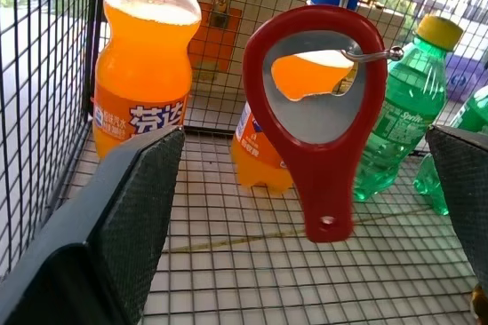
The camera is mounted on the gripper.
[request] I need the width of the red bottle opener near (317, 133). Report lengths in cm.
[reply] roughly 4.0 cm
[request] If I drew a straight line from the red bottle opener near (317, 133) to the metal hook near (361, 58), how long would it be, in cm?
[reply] Around 3.0 cm.
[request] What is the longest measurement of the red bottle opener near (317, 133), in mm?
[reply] Best guess, 67 mm.
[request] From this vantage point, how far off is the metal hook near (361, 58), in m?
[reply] 0.107 m or so.
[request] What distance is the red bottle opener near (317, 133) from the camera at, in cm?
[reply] It's roughly 12.1 cm from the lens.
